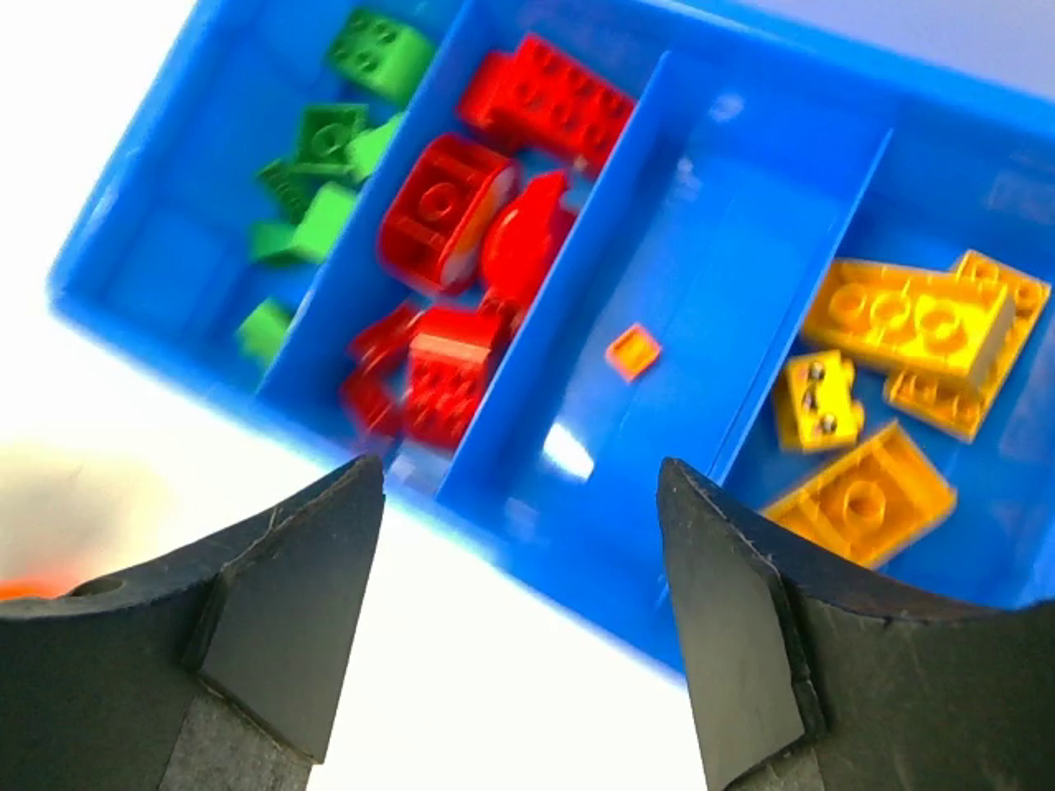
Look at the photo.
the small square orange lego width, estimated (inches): 0.8
